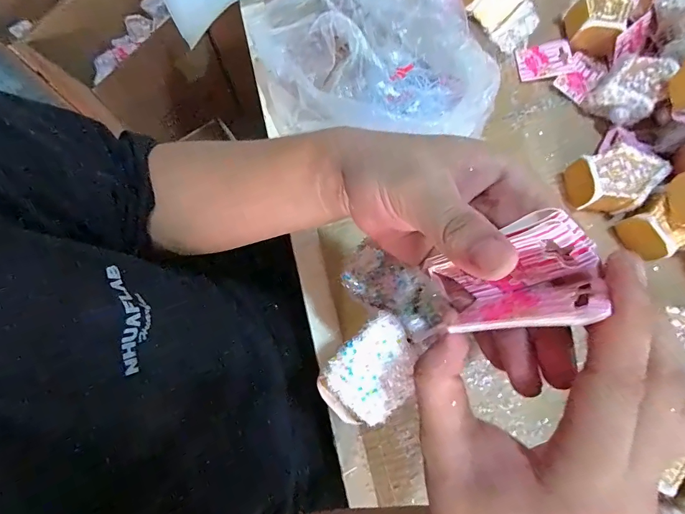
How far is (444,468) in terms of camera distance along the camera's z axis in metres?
0.166

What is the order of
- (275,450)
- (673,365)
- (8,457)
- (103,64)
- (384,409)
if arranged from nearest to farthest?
(673,365), (384,409), (8,457), (275,450), (103,64)

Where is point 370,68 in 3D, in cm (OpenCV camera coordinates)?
(3.2, -21.9, 43.7)

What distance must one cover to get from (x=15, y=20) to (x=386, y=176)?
1309 millimetres

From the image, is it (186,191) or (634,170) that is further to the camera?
(634,170)

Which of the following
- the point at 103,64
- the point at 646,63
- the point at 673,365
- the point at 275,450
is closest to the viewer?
the point at 673,365

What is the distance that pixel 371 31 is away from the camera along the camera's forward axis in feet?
1.556

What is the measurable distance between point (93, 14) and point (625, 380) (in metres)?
1.233

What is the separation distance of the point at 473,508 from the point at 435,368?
57mm

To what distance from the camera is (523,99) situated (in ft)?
1.468

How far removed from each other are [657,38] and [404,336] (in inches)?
19.15

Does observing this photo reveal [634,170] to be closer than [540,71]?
Yes

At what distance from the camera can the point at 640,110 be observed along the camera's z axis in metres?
0.405

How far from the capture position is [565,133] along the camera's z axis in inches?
17.19

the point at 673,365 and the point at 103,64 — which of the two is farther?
the point at 103,64

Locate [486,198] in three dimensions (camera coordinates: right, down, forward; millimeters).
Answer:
(71, -29, 187)

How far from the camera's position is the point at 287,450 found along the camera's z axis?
0.354 metres

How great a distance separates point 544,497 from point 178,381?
0.293m

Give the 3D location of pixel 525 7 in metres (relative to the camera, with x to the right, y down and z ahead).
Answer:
(0.196, -0.268, 0.404)

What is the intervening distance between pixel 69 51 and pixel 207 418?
1060 mm

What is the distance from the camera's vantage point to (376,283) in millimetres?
258

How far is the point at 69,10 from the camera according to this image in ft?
2.958

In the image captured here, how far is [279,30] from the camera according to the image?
0.430 metres
